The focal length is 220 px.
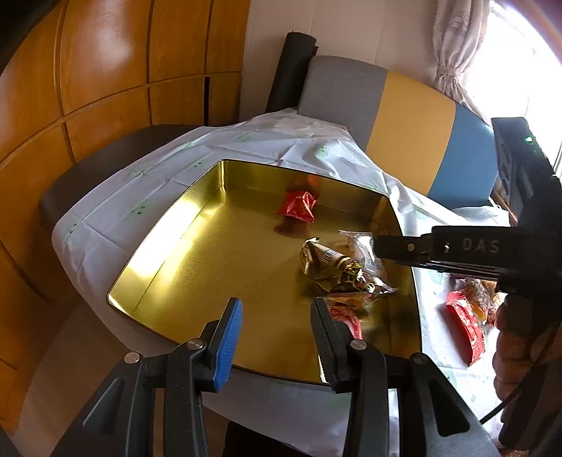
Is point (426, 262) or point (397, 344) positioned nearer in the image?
point (426, 262)

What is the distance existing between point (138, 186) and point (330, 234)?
13.99 inches

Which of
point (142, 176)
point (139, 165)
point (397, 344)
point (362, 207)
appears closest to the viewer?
point (397, 344)

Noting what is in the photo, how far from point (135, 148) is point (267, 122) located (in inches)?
17.87

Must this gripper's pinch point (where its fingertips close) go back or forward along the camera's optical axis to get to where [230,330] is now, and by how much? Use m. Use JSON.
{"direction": "back", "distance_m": 0.042}

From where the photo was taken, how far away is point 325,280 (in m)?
0.208

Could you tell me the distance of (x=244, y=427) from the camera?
5.65 inches

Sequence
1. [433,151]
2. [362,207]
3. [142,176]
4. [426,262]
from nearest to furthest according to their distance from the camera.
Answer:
[426,262]
[362,207]
[142,176]
[433,151]

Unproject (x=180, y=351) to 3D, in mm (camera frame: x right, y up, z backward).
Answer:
(-37, -40, -70)

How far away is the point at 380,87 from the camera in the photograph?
2.322 feet

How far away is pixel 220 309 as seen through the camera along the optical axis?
0.677 ft

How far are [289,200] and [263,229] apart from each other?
58 millimetres

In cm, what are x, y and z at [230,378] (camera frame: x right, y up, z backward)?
(-4.1, -11.9, -16.4)

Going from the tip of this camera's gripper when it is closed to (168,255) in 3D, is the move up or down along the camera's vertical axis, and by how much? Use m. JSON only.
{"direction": "up", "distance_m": 0.022}

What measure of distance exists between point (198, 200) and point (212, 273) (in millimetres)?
116

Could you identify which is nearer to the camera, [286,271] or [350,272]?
[350,272]

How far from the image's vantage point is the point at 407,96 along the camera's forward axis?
673 mm

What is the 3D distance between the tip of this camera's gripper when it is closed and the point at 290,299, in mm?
96

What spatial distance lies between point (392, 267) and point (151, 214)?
34.8 centimetres

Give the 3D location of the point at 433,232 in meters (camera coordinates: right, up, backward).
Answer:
(0.082, 0.007, -0.091)

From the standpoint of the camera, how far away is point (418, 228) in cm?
34.5

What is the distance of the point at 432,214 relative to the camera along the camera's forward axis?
386mm

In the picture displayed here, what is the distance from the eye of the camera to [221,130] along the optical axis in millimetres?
561

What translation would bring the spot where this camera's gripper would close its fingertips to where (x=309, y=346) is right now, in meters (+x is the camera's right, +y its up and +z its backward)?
(0.032, -0.062, -0.059)

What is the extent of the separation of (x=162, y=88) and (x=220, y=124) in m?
0.546

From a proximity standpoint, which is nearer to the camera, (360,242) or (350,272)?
(350,272)

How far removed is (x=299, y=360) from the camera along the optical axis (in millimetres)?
179
